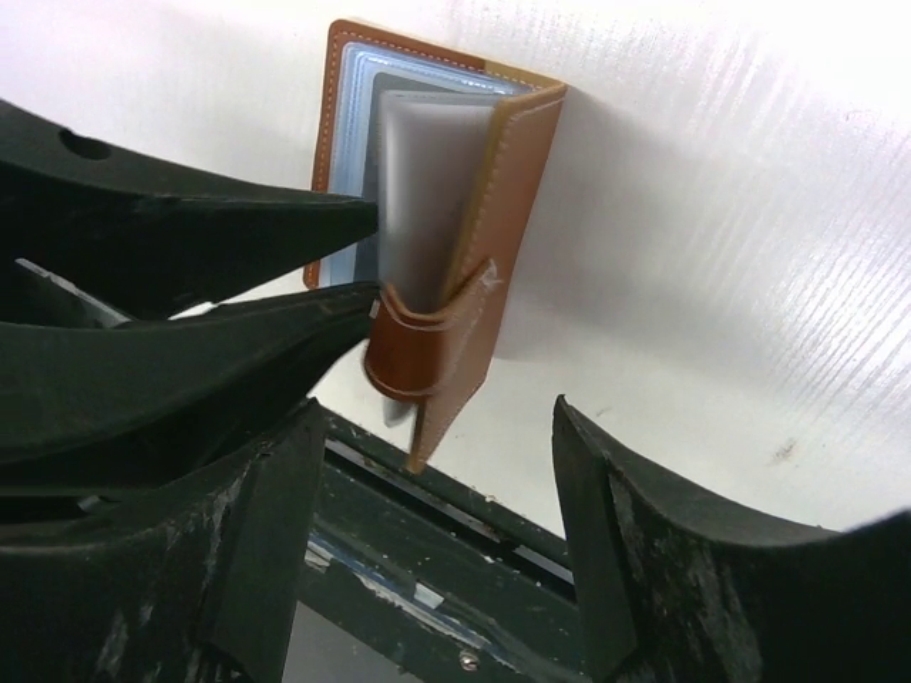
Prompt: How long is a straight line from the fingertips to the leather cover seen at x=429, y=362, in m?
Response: 0.030

